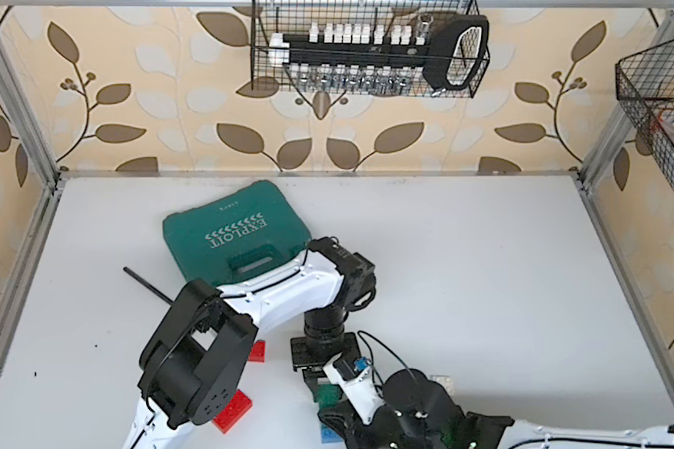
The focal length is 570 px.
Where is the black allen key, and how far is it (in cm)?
(165, 297), 103.5 cm
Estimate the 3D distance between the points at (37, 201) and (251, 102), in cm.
53.6
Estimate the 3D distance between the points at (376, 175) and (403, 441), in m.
0.662
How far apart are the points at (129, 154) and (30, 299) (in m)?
0.370
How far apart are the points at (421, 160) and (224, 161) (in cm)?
43.1
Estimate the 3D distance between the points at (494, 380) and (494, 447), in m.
0.318
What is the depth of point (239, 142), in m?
1.196
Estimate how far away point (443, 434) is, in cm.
64.4
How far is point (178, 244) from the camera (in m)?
1.066
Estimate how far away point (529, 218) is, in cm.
116.0
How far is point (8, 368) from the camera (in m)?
0.962
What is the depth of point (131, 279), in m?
1.064
